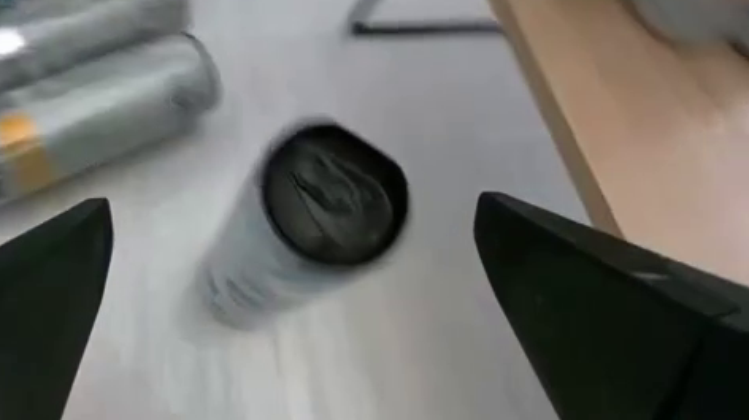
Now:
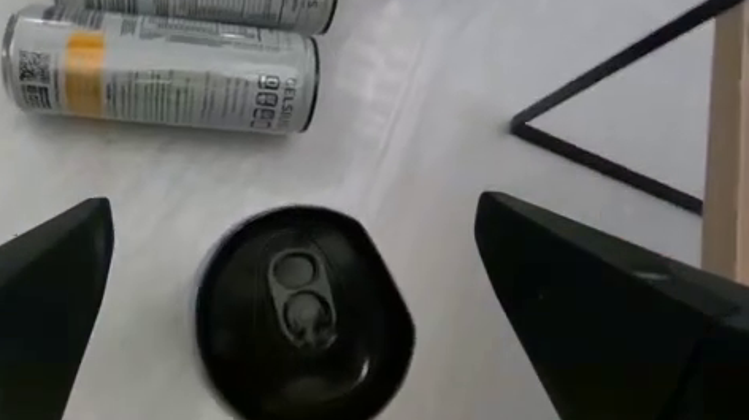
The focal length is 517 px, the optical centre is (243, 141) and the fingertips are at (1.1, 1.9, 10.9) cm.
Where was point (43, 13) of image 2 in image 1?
out of view
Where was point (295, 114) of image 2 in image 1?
[207, 97]
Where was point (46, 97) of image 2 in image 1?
out of view
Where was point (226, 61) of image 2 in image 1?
[131, 81]
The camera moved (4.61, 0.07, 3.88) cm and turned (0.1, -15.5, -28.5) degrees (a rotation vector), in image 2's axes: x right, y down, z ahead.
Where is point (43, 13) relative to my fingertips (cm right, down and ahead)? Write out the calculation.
In image 1: out of view, so can't triangulate
Depth ~ 25.3 cm
Right of the camera = (x - centre x) * depth / focal length = (43 - 243) * 25.3 / 517 = -9.8 cm
Down from the camera = (y - centre y) * depth / focal length = (13 - 141) * 25.3 / 517 = -6.3 cm
From the fingertips = (right, down, depth) - fingertips = (-9.8, -6.3, 25.3) - (1.1, 1.9, 10.9) = (-10.9, -8.2, 14.4) cm
Would the fingertips close on that exact spot? no
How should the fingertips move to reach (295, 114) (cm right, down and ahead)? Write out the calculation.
In image 1: (207, 97)
Lens distortion: small
With the camera's turn undone = (207, 97) rotated by (-0.1, 15.5, 28.5) degrees = (369, 120)
Disparity in x = 369 - 295 = 74 px
Pixels from centre = 369 - 243 = 126 px
Depth = (focal length * move right - pixels from centre * move ahead) / disparity = (517 * 4.61 - 126 * 3.88) / 74 = (2383.37 - 488.88) / 74 = 1894.49 / 74 = 25.6 cm
Right of the camera = (x - centre x) * depth / focal length = (295 - 243) * 25.6 / 517 = 2.6 cm
Down from the camera = (y - centre y) * depth / focal length = (114 - 141) * 25.6 / 517 = -1.3 cm
From the fingertips = (right, down, depth) - fingertips = (2.6, -1.3, 25.6) - (1.1, 1.9, 10.9) = (1.5, -3.2, 14.7) cm
Would the fingertips close on that exact spot? no
